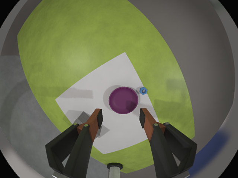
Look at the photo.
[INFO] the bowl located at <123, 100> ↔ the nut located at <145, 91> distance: 6.8 centimetres
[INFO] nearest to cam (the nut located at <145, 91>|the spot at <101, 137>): the nut located at <145, 91>
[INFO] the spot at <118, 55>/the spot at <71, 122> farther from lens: the spot at <71, 122>
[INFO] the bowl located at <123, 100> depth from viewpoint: 23.6 centimetres
